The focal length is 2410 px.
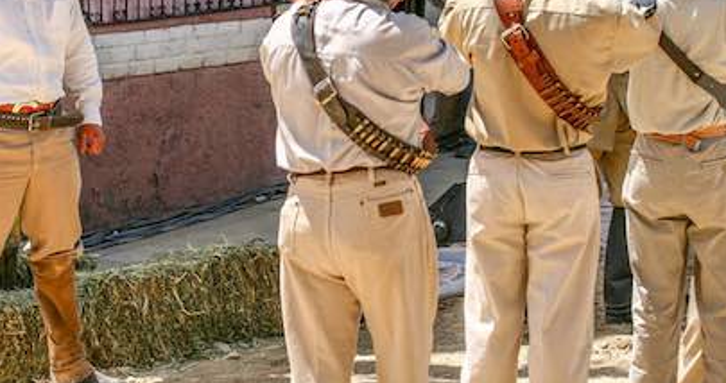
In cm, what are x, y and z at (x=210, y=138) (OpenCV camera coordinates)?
(-82, -29, 1300)

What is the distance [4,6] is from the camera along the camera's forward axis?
8.90 metres

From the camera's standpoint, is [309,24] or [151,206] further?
[151,206]

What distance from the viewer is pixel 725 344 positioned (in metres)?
8.05

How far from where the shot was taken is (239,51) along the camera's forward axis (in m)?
13.2

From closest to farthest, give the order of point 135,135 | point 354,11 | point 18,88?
point 354,11, point 18,88, point 135,135

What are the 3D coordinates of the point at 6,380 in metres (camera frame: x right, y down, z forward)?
(-1.39, 0.74, 9.41)

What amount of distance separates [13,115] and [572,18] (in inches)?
100

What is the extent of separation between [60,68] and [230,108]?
4.01 m

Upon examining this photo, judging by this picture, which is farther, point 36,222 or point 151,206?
point 151,206

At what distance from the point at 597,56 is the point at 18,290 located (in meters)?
3.34

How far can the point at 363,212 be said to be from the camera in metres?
7.09

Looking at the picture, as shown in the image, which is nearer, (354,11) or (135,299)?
(354,11)

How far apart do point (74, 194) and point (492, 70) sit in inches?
94.4

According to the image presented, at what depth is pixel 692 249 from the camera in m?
8.09

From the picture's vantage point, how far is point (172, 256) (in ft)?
33.6

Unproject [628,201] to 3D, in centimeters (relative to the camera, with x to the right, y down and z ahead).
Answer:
(89, 3, 812)

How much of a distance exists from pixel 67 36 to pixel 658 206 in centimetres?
248

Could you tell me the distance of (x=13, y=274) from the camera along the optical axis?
10166 millimetres

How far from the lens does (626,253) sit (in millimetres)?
10245

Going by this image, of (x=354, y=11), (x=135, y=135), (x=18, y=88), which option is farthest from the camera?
(x=135, y=135)

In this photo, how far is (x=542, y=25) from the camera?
7.33m

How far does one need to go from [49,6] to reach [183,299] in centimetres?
154
